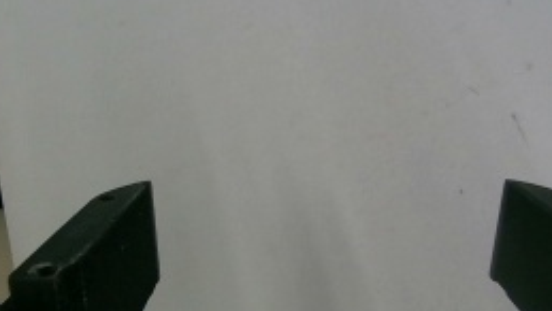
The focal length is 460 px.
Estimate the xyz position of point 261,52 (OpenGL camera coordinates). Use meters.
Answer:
(-0.007, 0.050, -0.230)

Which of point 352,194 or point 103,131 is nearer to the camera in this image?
point 352,194

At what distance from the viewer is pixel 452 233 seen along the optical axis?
194 mm

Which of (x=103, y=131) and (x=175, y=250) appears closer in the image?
(x=175, y=250)

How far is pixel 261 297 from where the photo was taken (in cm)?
19.2

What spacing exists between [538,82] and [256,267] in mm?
154

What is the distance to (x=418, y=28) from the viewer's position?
228 millimetres

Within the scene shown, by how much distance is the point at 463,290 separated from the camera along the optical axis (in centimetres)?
18.6

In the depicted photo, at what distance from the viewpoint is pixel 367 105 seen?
21.6cm

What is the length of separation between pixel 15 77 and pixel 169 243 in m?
0.120

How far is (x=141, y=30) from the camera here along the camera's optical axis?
0.788 ft

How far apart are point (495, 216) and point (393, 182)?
0.148 ft

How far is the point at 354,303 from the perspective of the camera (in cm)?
18.8

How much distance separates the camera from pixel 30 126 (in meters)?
0.228

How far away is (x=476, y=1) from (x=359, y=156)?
10.0 cm

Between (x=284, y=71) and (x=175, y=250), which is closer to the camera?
(x=175, y=250)

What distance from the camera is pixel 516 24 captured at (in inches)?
8.82

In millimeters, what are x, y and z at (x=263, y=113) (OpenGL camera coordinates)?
(-6, 19, -220)

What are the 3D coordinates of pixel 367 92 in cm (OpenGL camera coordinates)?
(4.3, 2.9, -21.9)

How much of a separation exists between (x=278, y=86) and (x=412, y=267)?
10.3cm

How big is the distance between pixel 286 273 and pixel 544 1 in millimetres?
181
